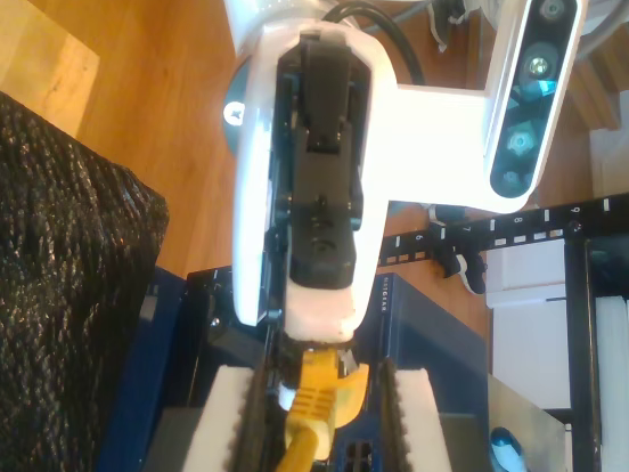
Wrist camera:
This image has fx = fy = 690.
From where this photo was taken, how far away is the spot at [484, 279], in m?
Roughly 3.740m from the viewpoint.
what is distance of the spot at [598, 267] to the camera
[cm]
Somewhere near 54.1cm.
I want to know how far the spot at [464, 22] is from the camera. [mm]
Somewhere near 4170mm.
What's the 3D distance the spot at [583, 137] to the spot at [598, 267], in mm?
Best guess: 4250mm.
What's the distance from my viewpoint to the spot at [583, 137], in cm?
I'd say 445.8cm.
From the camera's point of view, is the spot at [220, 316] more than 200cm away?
No.
